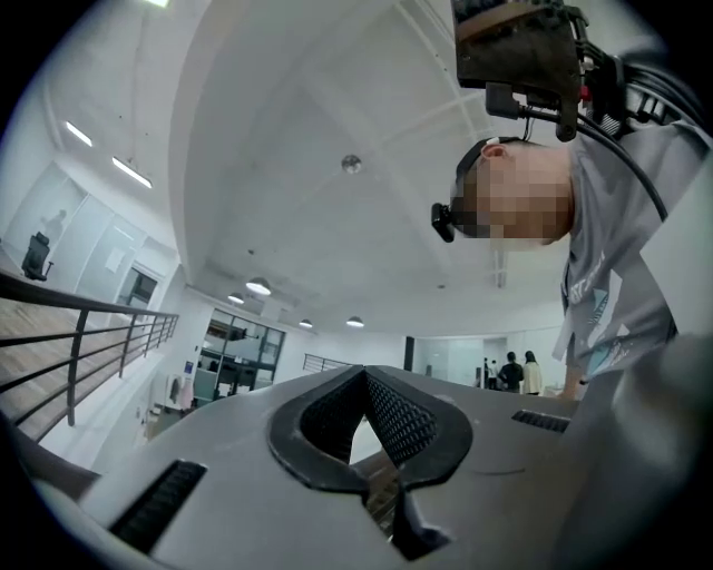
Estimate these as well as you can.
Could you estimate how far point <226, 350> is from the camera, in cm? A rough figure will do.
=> 613 cm.
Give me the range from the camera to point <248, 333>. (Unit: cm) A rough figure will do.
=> 710 cm.
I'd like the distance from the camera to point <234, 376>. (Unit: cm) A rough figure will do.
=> 608 cm.
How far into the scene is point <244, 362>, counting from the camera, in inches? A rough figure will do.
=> 261 in.
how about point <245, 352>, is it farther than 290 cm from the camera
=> Yes.
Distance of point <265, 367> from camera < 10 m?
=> Yes.
